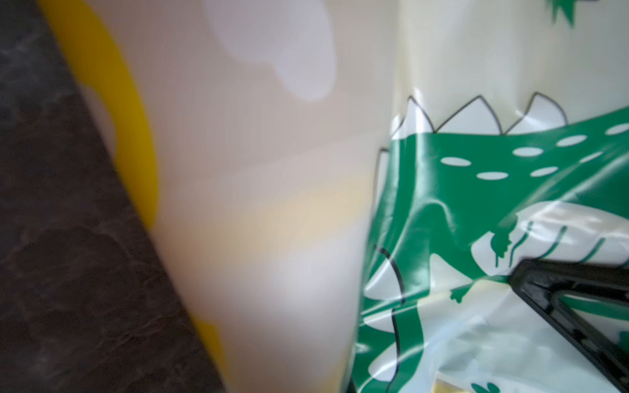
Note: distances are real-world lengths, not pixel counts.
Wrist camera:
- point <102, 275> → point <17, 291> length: 18 millimetres
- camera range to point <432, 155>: 95 millimetres
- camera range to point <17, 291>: 65 millimetres
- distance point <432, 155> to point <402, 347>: 84 millimetres
